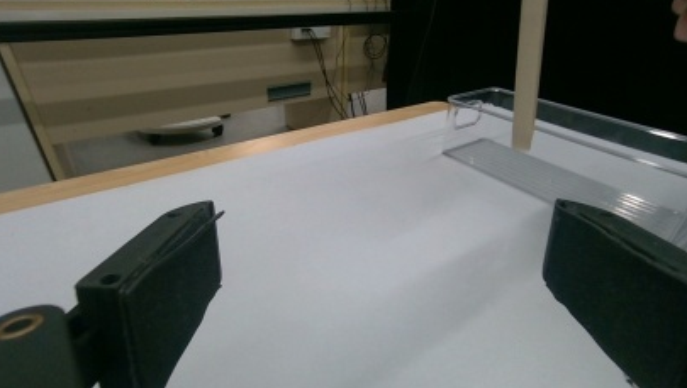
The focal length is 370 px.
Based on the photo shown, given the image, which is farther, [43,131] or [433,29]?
[433,29]

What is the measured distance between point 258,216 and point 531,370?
0.25 meters

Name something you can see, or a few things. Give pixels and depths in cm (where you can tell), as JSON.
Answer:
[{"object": "case", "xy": [548, 180], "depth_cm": 41.7}, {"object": "clear plastic tray", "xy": [574, 151]}]

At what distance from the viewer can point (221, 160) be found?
0.50m

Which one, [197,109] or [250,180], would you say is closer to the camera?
[250,180]

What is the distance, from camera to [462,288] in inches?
10.59

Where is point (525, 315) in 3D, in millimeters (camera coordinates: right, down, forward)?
(123, 83, 248)

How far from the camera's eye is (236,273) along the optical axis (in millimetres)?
278

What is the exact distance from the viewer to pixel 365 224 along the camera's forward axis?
1.113 feet

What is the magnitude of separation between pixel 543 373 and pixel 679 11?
25.4 centimetres

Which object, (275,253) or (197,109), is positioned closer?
(275,253)

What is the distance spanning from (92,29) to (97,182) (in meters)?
0.68

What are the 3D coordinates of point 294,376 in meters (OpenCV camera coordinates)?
(-0.028, 0.103, 0.207)

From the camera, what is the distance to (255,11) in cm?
132.7

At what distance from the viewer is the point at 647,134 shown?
360mm

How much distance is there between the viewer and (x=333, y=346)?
225 millimetres

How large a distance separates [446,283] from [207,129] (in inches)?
83.55

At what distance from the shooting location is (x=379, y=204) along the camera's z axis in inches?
14.53
